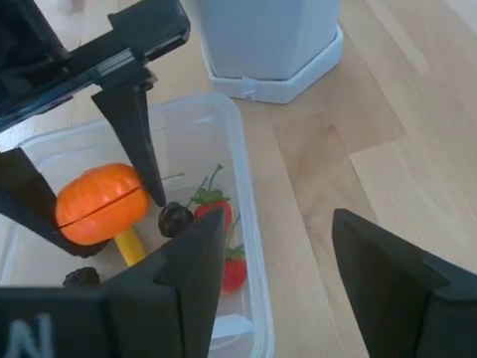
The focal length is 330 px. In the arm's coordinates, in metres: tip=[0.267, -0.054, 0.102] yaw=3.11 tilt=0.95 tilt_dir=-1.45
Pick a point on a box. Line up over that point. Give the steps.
Box: pixel (239, 199)
Where the gripper would land: (302, 304)
Gap right in the picture: about -0.022 m
Gap up in the picture: about 0.034 m
Picture right, in the arm's axes = (cos(yaw), sin(yaw)) = (cos(3.11), sin(3.11)) = (-1.000, 0.032)
Picture up, in the arm's axes = (-sin(yaw), cos(yaw)) = (-0.032, -1.000)
Move = gap right * picture right + gap up * picture up = -0.022 * (-1.000, 0.032) + 0.034 * (-0.032, -1.000) = (0.021, -0.035) m
New position = tip + move = (0.267, -0.054) + (0.021, -0.035) = (0.288, -0.089) m
Length of the move = sqrt(0.021^2 + (-0.035)^2) = 0.041 m
Lined up to begin with (within 0.02 m)? 0.041 >= 0.02, so no
